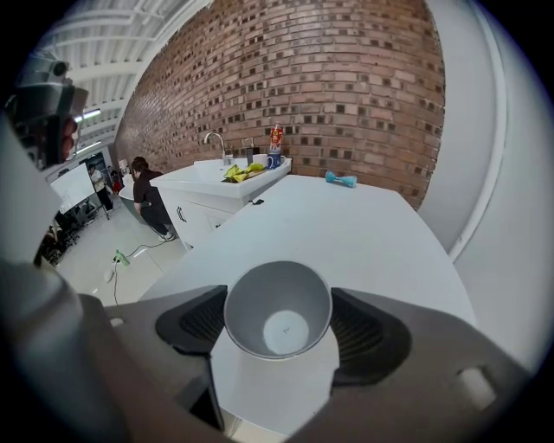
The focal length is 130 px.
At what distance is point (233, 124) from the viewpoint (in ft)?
2.607

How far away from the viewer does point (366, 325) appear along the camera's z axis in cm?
4.7

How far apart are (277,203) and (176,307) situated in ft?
1.255

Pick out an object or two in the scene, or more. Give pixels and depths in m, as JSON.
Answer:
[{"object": "grey cup", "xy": [279, 311], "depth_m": 0.101}]

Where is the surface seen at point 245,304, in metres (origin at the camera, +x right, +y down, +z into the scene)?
(-0.025, 0.063, 0.089)

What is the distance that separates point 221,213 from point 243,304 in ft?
1.859

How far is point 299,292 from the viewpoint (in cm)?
9.6

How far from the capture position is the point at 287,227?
0.308 metres

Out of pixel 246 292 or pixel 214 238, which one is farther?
pixel 214 238

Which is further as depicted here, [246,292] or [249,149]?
[249,149]

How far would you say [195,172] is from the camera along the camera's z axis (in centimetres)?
104.1

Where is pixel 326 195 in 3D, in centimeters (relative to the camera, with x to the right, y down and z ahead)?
(18.1, -9.8, 46.6)

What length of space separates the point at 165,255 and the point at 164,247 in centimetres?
15.4

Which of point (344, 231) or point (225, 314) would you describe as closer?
point (225, 314)

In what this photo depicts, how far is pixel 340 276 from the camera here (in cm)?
19.3

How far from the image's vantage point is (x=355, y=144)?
1.901 ft

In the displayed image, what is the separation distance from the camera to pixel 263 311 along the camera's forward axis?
98mm

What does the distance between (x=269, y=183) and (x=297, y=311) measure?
57.0 centimetres
